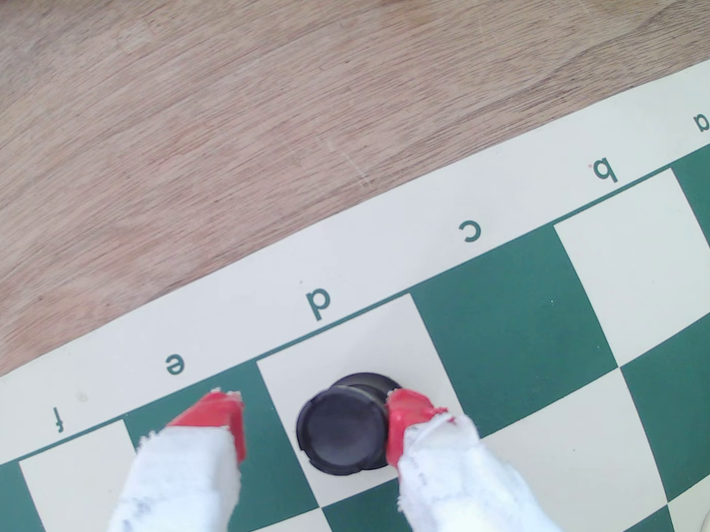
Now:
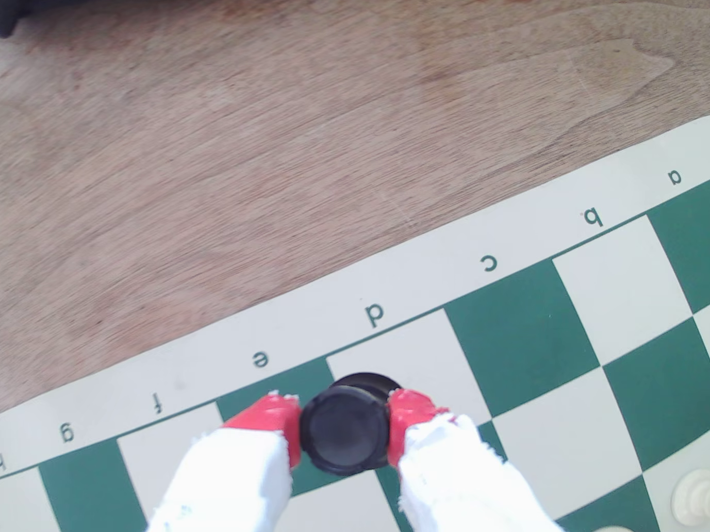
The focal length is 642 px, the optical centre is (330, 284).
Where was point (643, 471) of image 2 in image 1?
[668, 501]
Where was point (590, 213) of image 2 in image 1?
[601, 164]
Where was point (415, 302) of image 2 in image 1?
[373, 286]
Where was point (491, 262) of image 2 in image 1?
[473, 230]
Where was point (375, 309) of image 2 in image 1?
[320, 295]
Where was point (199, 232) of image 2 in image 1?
[103, 202]
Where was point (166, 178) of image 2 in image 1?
[69, 138]
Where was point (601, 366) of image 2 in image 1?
[619, 367]
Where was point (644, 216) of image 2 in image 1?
[668, 170]
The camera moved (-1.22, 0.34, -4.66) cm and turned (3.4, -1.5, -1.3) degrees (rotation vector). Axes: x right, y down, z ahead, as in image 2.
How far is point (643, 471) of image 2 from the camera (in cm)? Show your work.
In image 1: (668, 501)
Lens distortion: too large to triangulate
Depth ~ 16.7 cm
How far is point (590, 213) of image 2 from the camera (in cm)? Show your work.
In image 1: (601, 164)
Lens distortion: too large to triangulate
Depth ~ 18.8 cm
